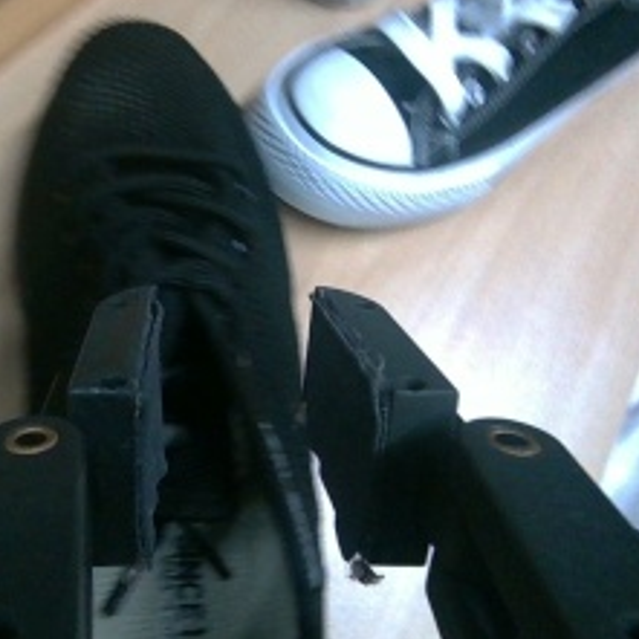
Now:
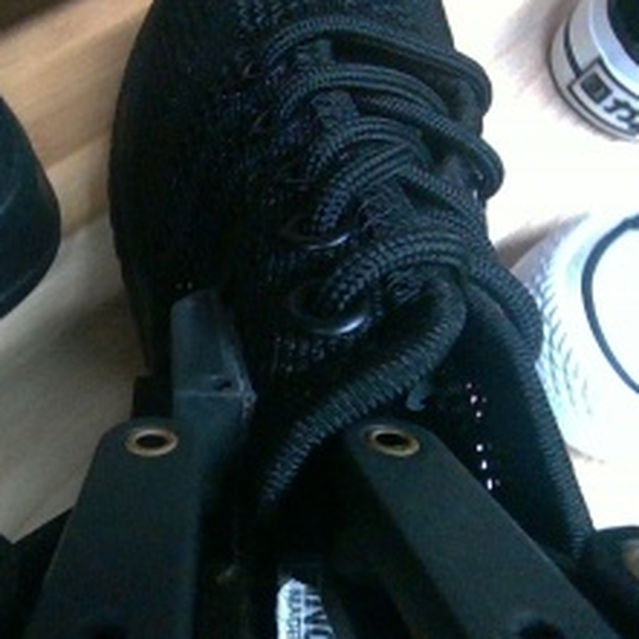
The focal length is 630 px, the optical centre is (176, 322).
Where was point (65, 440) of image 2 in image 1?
out of view
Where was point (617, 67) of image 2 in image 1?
out of view
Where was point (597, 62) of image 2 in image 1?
out of view
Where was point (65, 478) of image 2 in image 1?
out of view
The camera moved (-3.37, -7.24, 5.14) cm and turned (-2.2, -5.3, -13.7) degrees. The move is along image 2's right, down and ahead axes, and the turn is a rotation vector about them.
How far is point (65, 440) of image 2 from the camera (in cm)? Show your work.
Same point in image 1: out of view, so can't triangulate
Depth by eye: about 19.0 cm
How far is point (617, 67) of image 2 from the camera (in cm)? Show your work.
Same point in image 1: out of view, so can't triangulate
Depth by eye: about 23.6 cm
